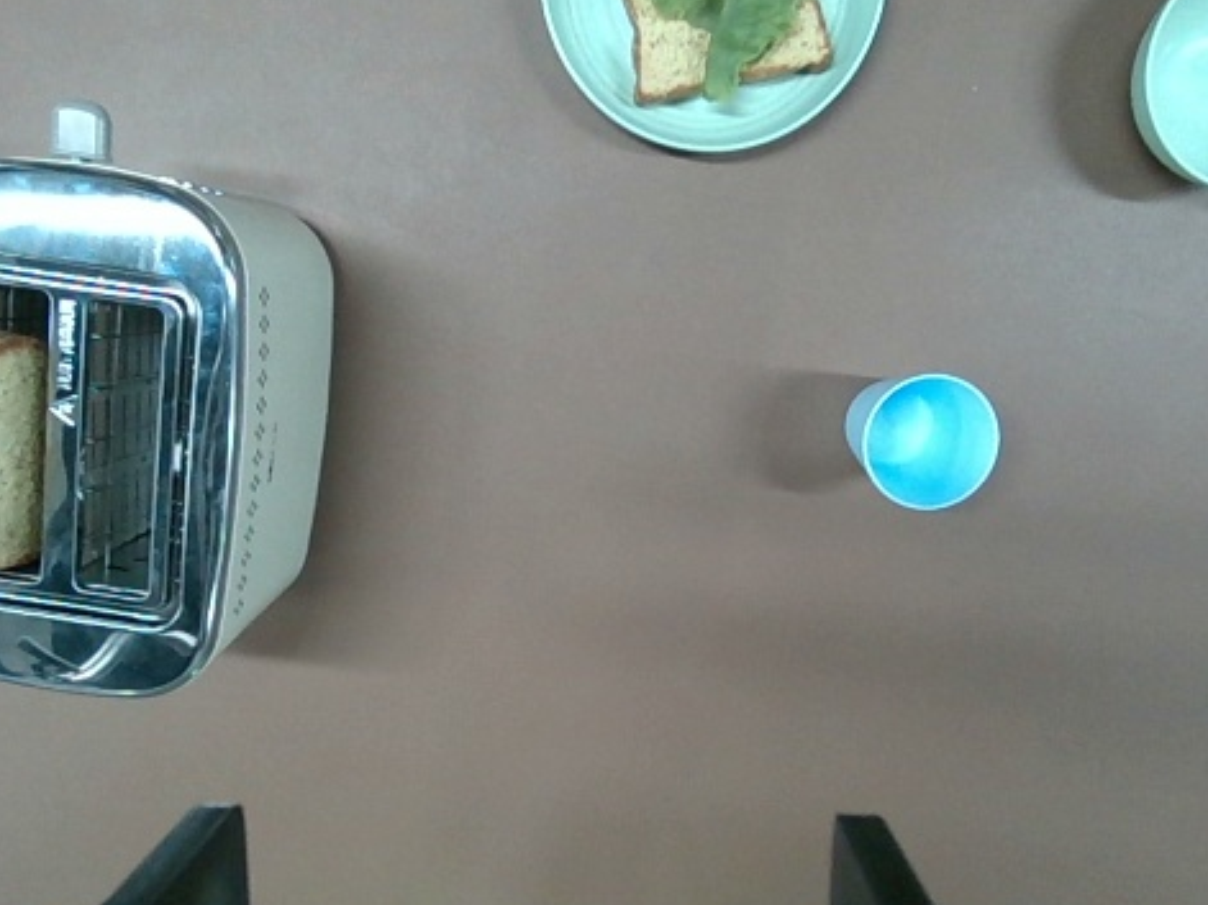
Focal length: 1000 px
Input: If the fingers spread to 4 centimetres, is the blue cup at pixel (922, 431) narrow enough for them?
Output: No.
Input: Toward the toaster: must the blue cup shift left or right in the frame?
Output: Left.
